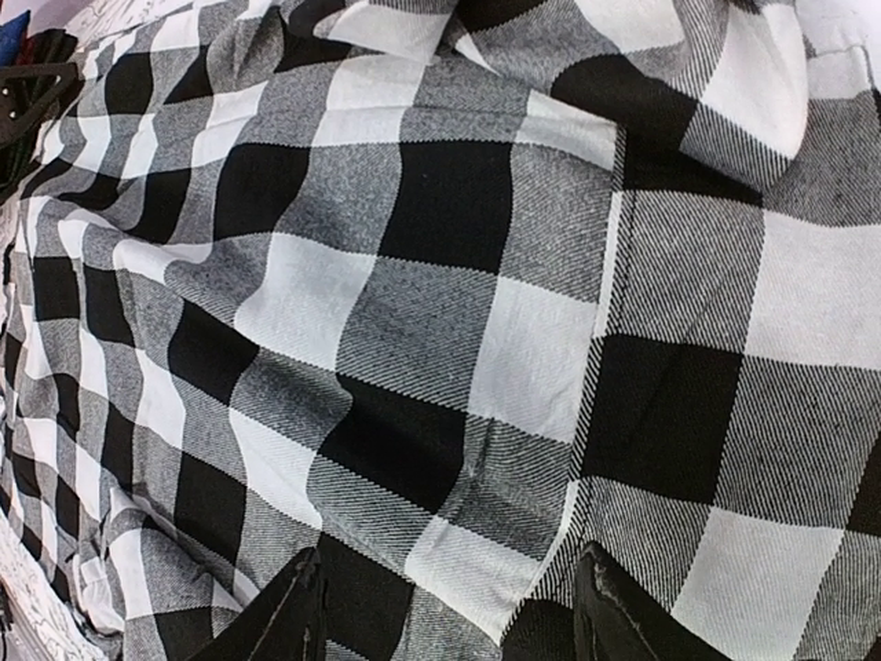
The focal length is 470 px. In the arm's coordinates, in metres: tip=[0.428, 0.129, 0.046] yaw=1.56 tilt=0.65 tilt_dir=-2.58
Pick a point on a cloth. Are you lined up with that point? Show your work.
Cloth: at (445, 295)
Spot straight below the gripper: (491, 525)
Error right in the image ≈ -0.014 m
Error up in the image ≈ 0.066 m
Image right, in the arm's axes = (cos(yaw), sin(yaw)) = (cos(1.56), sin(1.56)) = (0.011, 1.000)
Image up, in the arm's axes = (-sin(yaw), cos(yaw)) = (-1.000, 0.011)
Move = error right × image right + error up × image up = -0.014 × (0.011, 1.000) + 0.066 × (-1.000, 0.011) = (-0.066, -0.013) m
New position = tip + move = (0.428, 0.129) + (-0.066, -0.013) = (0.362, 0.116) m
Length of the move = √((-0.066)² + (-0.013)²) = 0.067 m
Lined up (within 0.02 m)? 0.067 ≥ 0.02, so no
